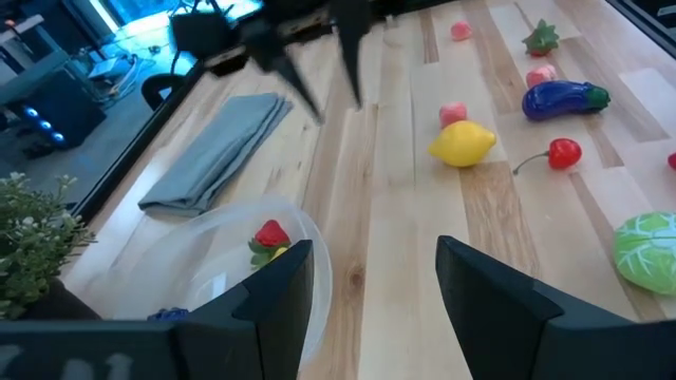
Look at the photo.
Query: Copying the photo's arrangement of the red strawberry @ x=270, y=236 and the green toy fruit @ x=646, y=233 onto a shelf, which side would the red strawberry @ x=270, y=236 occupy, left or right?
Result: Left.
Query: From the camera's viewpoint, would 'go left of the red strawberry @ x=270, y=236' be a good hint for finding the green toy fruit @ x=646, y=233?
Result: No.
